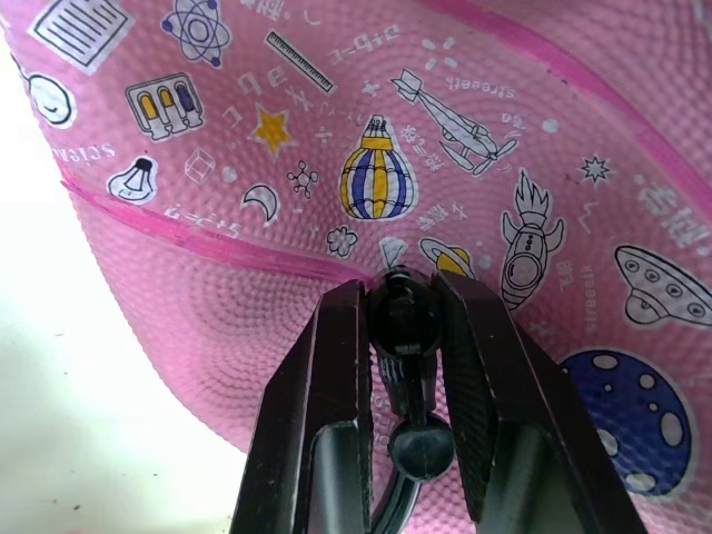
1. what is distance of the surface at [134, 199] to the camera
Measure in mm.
71 mm.
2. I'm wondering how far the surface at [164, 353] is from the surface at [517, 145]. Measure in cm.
About 8.1 cm apart.
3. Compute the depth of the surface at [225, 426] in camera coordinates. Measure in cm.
It's 9.4 cm away.
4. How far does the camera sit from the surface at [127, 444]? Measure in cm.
I'd say 13.9 cm.
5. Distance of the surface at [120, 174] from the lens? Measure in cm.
That's 6.9 cm.
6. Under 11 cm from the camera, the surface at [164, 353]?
yes
